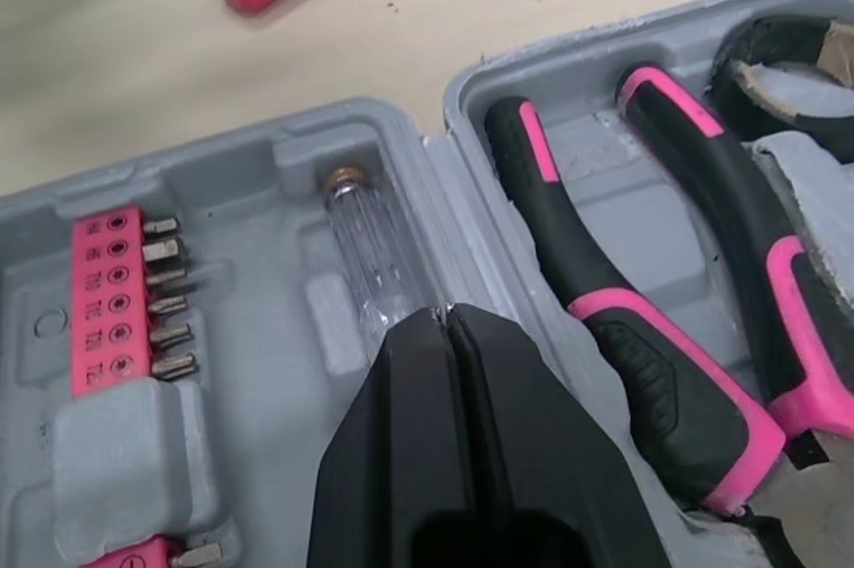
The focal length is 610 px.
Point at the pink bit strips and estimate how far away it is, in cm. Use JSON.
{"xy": [128, 290], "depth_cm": 13.4}
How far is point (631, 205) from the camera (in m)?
0.143
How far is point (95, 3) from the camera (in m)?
0.225
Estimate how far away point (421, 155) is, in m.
0.146
